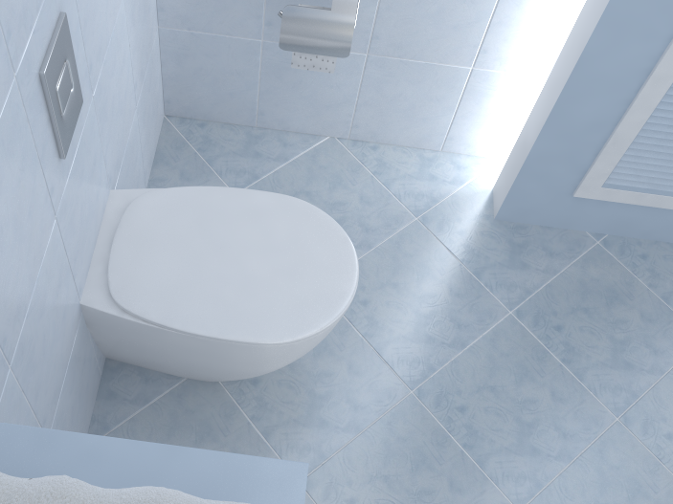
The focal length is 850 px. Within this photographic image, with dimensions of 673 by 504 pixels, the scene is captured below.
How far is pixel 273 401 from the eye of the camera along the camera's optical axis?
6.26 feet

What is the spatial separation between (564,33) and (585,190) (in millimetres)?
386

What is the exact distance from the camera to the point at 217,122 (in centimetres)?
228

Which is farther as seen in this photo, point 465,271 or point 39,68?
point 465,271

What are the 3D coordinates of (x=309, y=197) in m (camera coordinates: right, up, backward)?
(-0.07, 0.14, -2.19)

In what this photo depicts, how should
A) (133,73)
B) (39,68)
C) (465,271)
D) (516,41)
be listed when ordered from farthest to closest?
(465,271) > (516,41) > (133,73) > (39,68)

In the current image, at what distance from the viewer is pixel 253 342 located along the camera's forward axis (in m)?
1.56

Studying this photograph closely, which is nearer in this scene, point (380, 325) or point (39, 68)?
point (39, 68)

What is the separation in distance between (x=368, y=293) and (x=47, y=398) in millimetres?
877

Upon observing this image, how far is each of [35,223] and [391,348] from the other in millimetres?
1016

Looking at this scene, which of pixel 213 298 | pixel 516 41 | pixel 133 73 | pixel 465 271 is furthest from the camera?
pixel 465 271

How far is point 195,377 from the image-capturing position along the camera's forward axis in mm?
1852

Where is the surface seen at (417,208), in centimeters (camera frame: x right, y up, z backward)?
(21, 11, -222)

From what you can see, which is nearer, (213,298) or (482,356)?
(213,298)

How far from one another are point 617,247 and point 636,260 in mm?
55

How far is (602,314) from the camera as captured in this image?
2.13m

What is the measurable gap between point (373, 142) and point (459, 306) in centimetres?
52

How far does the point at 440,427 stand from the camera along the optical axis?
193 cm

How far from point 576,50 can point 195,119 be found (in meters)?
1.02

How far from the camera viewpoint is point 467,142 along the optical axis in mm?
2279

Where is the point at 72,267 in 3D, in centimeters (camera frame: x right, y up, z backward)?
(-46, -3, -146)

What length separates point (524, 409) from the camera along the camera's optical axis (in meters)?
1.98

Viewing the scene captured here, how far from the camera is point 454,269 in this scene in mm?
2138
